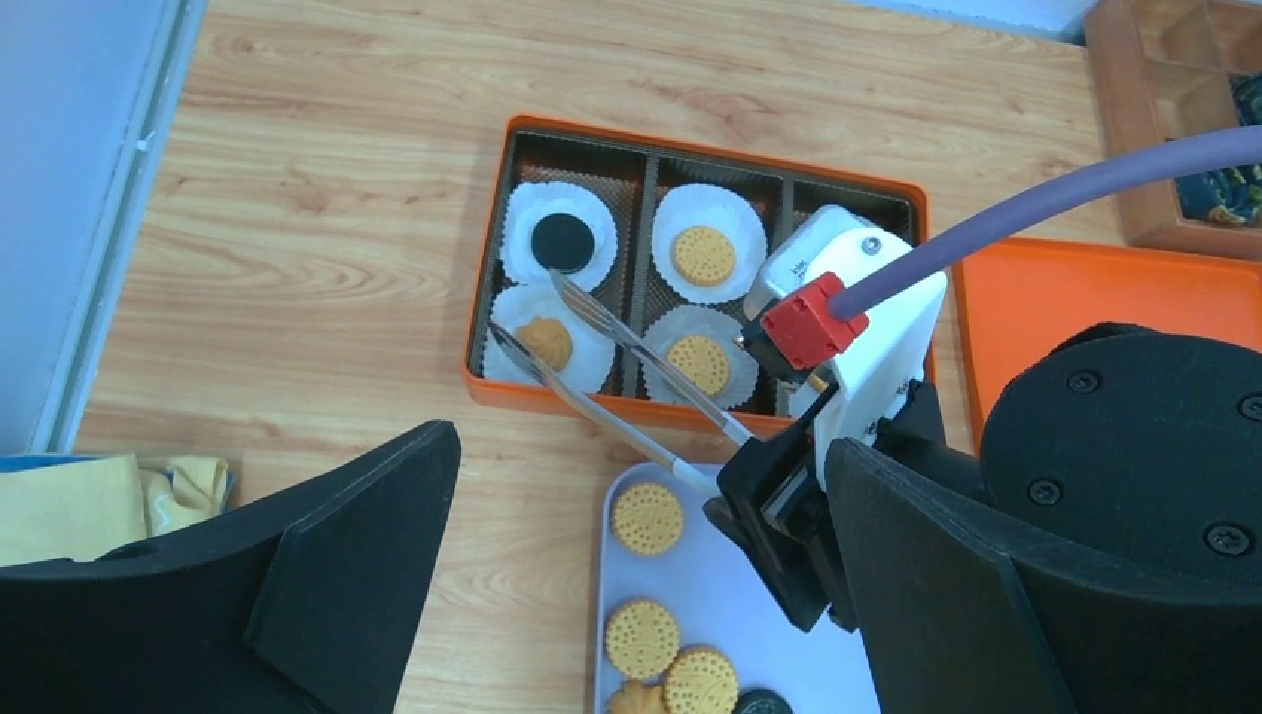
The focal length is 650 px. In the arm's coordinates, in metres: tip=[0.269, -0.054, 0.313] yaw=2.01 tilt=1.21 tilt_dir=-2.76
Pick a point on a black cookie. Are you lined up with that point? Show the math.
Black cookie: at (563, 241)
Where the gripper would land, going straight down: (572, 536)
Gap right in the image: about -0.019 m
Gap up in the image: about 0.207 m
Image right, in the arm's axes = (cos(yaw), sin(yaw)) = (cos(2.01), sin(2.01)) = (-0.425, 0.905)
Image up, in the arm's axes = (-sin(yaw), cos(yaw)) = (-0.905, -0.425)
Move = gap right * image right + gap up * image up = -0.019 * (-0.425, 0.905) + 0.207 * (-0.905, -0.425) = (-0.179, -0.105) m
Target = tip + move = (0.269, -0.054) + (-0.179, -0.105) = (0.090, -0.159) m
Length of the move = sqrt((-0.179)^2 + (-0.105)^2) = 0.208 m
Lined up (within 0.02 m)? 0.208 >= 0.02, so no
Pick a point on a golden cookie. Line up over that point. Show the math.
Golden cookie: at (642, 631)
Where the gripper would land, going straight down: (572, 536)
Gap right in the image: about 0.047 m
Gap up in the image: about -0.058 m
Image right, in the arm's axes = (cos(yaw), sin(yaw)) = (cos(2.01), sin(2.01)) = (-0.425, 0.905)
Image up, in the arm's axes = (-sin(yaw), cos(yaw)) = (-0.905, -0.425)
Move = gap right * image right + gap up * image up = 0.047 * (-0.425, 0.905) + (-0.058) * (-0.905, -0.425) = (0.033, 0.067) m
Target = tip + move = (0.269, -0.054) + (0.033, 0.067) = (0.302, 0.013) m
Length of the move = sqrt(0.033^2 + 0.067^2) = 0.075 m
Lined up already (within 0.02 m)? 0.075 >= 0.02, so no
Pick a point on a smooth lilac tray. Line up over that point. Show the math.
Smooth lilac tray: at (698, 579)
Where the gripper would land, going straight down: (572, 536)
Gap right in the image: about 0.086 m
Gap up in the image: about -0.026 m
Image right, in the arm's axes = (cos(yaw), sin(yaw)) = (cos(2.01), sin(2.01)) = (-0.425, 0.905)
Image up, in the arm's axes = (-sin(yaw), cos(yaw)) = (-0.905, -0.425)
Move = gap right * image right + gap up * image up = 0.086 * (-0.425, 0.905) + (-0.026) * (-0.905, -0.425) = (-0.013, 0.089) m
Target = tip + move = (0.269, -0.054) + (-0.013, 0.089) = (0.256, 0.035) m
Length of the move = sqrt((-0.013)^2 + 0.089^2) = 0.090 m
Lined up already (within 0.02 m)? 0.090 >= 0.02, so no
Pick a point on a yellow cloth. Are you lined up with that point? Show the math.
Yellow cloth: at (85, 506)
Where the gripper would land, going straight down: (572, 536)
Gap right in the image: about -0.269 m
Gap up in the image: about 0.003 m
Image right, in the arm's axes = (cos(yaw), sin(yaw)) = (cos(2.01), sin(2.01)) = (-0.425, 0.905)
Image up, in the arm's axes = (-sin(yaw), cos(yaw)) = (-0.905, -0.425)
Move = gap right * image right + gap up * image up = -0.269 * (-0.425, 0.905) + 0.003 * (-0.905, -0.425) = (0.112, -0.245) m
Target = tip + move = (0.269, -0.054) + (0.112, -0.245) = (0.381, -0.299) m
Length of the move = sqrt(0.112^2 + (-0.245)^2) = 0.269 m
Lined up (within 0.02 m)? 0.269 >= 0.02, so no
